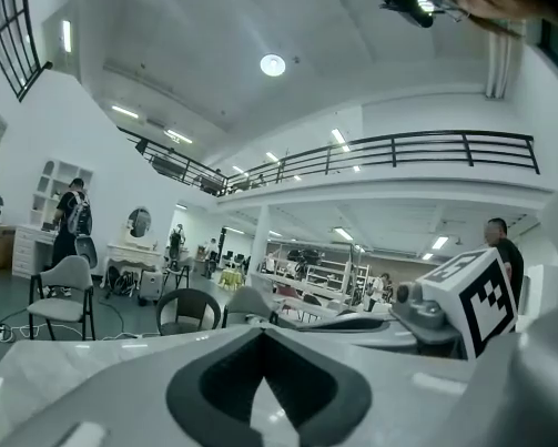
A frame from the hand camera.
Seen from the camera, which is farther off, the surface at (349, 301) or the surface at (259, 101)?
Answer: The surface at (259, 101)
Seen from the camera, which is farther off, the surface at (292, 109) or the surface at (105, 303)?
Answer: The surface at (292, 109)
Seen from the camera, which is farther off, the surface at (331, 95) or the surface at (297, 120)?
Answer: The surface at (297, 120)
